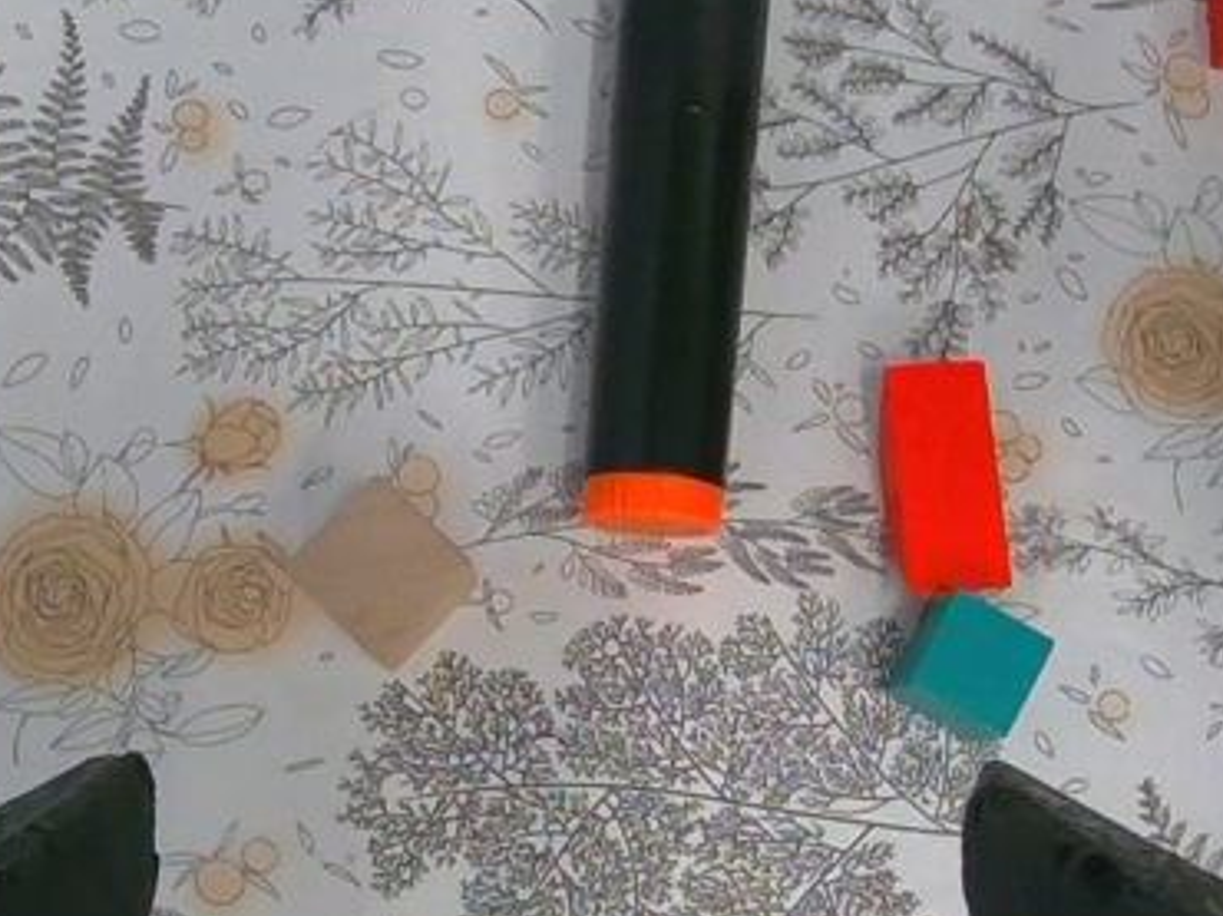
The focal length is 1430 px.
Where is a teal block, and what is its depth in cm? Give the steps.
Location: (976, 659)
Endpoints: (912, 635), (1025, 696)
Size in pixels = √((1025 - 912)² + (696 - 635)²) = 128 px
True size ≈ 2.8 cm
Distance = focal length × true size / size in pixels = 1430 × 2.8 / 128 = 31.3 cm
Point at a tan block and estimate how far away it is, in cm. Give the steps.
Location: (381, 570)
Endpoints: (330, 521), (437, 624)
Size in pixels = √((437 - 330)² + (624 - 521)²) = 149 px
True size ≈ 3.4 cm
Distance = focal length × true size / size in pixels = 1430 × 3.4 / 149 = 32.6 cm
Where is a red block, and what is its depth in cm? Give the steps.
Location: (946, 510)
Endpoints: (928, 365), (955, 588)
Size in pixels = √((955 - 928)² + (588 - 365)²) = 225 px
True size ≈ 5.3 cm
Distance = focal length × true size / size in pixels = 1430 × 5.3 / 225 = 33.7 cm
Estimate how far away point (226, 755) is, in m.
0.34
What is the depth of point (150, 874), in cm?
14.9
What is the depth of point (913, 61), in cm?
36.1
